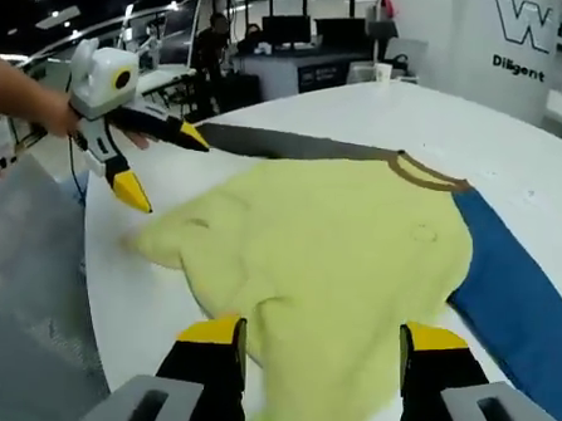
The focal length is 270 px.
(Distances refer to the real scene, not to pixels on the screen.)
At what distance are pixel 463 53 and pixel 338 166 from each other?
2513 millimetres

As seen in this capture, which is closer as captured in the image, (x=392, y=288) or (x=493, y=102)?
(x=392, y=288)

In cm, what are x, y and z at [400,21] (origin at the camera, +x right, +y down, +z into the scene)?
(108.8, -183.8, 190.3)

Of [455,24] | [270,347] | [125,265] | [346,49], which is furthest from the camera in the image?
[346,49]

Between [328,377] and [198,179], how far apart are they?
34.8 centimetres

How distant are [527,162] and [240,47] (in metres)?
3.173

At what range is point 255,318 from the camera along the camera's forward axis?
0.691ft

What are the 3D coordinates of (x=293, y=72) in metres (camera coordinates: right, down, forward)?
(0.078, -1.178, 2.055)

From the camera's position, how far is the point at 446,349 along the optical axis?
2.88 inches

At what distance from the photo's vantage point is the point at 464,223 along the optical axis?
269 mm

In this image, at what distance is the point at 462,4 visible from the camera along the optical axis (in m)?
1.458

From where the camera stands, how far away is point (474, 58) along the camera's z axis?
1678 millimetres

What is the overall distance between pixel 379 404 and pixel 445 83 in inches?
103.15

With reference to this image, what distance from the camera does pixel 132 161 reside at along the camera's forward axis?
515 millimetres

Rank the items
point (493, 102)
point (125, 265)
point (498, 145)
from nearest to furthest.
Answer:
point (125, 265) < point (498, 145) < point (493, 102)

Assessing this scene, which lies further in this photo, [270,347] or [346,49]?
[346,49]

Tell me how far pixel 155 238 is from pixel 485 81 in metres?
2.742

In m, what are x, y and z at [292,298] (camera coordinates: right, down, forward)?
(0.009, 0.077, 0.224)

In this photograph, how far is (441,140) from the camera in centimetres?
46.9

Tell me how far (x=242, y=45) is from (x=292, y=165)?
3004 millimetres

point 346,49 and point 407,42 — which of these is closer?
point 407,42

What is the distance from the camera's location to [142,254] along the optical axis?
11.34 inches

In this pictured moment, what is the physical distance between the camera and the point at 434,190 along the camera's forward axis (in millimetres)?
328
